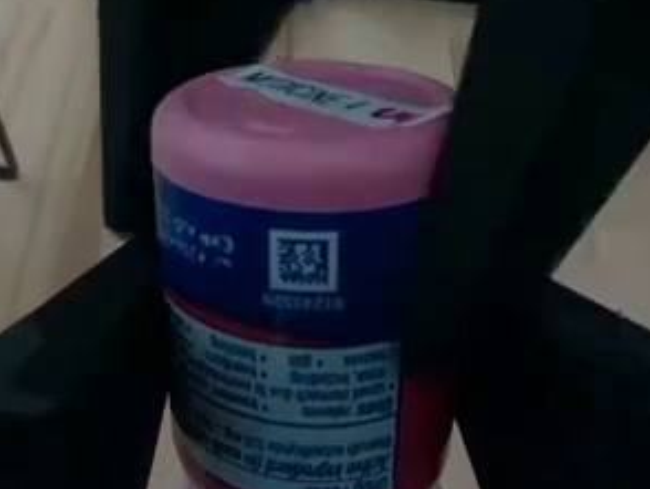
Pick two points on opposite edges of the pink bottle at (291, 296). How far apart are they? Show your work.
True size ≈ 2.9 cm
Endpoints: (164, 296), (412, 296)
Size in pixels = 412 - 164 = 248 px
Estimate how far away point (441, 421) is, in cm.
8.8
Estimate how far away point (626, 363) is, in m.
0.066
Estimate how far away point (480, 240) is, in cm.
7.0
